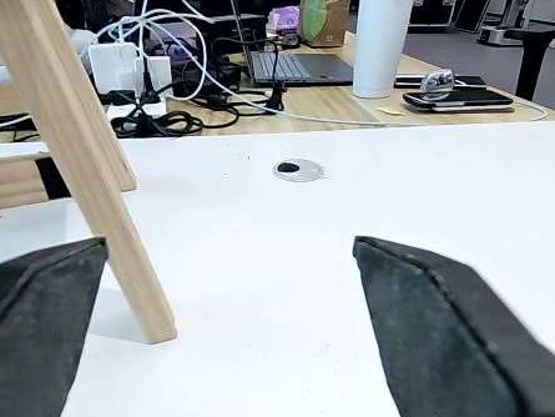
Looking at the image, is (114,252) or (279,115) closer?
(114,252)

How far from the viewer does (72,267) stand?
77 millimetres

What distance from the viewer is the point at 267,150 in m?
0.491

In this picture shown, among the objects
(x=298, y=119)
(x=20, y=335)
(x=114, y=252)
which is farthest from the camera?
(x=298, y=119)

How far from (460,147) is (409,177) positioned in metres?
0.124

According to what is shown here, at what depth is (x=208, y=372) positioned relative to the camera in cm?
20.7

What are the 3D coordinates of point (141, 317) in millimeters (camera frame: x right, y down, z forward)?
(-79, 64, 211)

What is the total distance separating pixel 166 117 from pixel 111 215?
1.329 ft

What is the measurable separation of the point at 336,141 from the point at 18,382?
494 millimetres

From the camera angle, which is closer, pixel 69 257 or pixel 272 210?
pixel 69 257

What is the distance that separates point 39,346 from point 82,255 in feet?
0.078

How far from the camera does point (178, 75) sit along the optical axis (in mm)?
697

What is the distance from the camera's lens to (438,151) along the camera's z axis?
0.497 m

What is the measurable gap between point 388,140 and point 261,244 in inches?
11.51

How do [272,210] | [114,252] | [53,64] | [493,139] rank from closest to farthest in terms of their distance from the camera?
[53,64] < [114,252] < [272,210] < [493,139]

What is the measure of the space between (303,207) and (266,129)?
10.10 inches

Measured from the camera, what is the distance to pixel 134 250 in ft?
0.643

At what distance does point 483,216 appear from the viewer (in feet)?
1.202

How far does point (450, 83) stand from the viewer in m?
0.750

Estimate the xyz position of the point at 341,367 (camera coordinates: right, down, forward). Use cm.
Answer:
(3.5, 9.0, 21.7)

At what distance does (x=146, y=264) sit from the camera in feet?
0.664

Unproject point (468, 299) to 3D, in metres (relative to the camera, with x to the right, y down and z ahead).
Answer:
(0.031, 0.015, 0.066)
